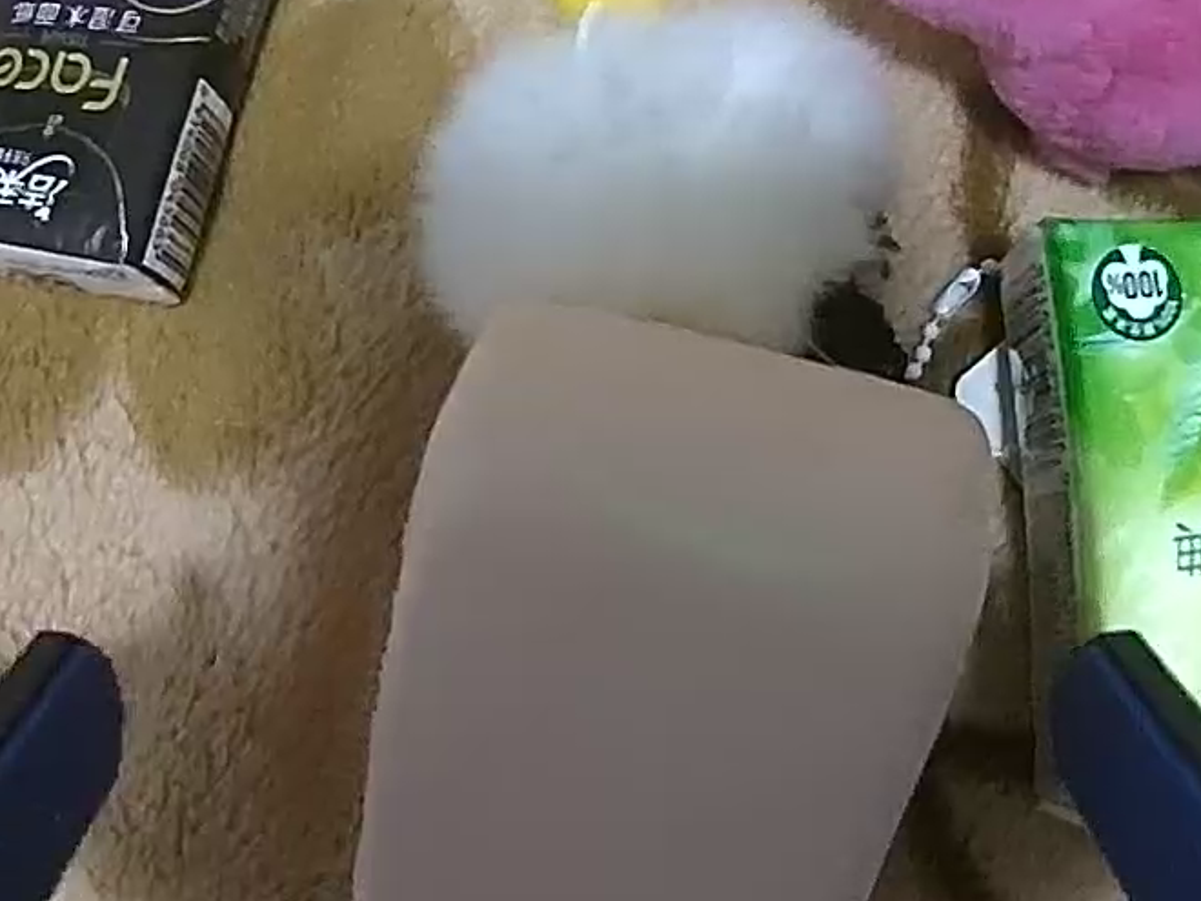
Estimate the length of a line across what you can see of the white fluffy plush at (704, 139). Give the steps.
Actual size ≈ 5.3 cm
Opposite edges: (435, 124), (894, 150)
Size in the image = √((894 - 435)² + (150 - 124)²) = 460 px
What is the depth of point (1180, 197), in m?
0.157
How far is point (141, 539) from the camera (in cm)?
15.2
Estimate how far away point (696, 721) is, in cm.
9.1
